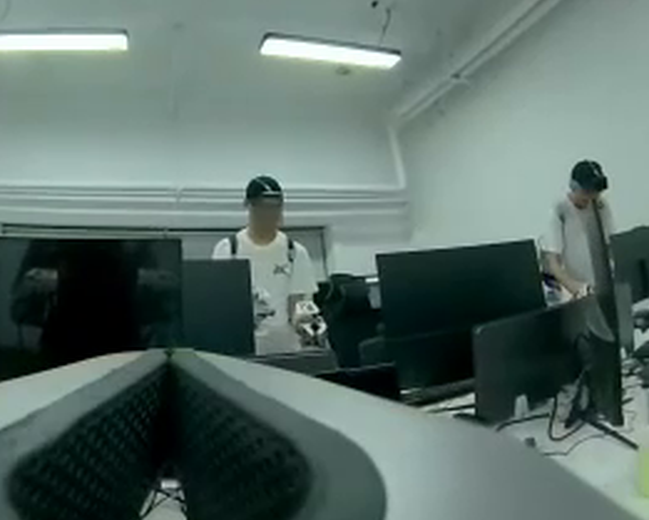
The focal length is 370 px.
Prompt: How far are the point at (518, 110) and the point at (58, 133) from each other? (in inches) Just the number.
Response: 166.7

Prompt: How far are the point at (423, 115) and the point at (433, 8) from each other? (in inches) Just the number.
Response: 47.1

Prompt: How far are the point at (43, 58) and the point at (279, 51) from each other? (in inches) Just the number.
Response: 90.1

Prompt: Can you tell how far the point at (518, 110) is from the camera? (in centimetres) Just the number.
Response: 310.1

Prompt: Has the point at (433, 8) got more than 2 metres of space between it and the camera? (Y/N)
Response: Y

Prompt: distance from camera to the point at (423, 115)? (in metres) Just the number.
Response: 4.138

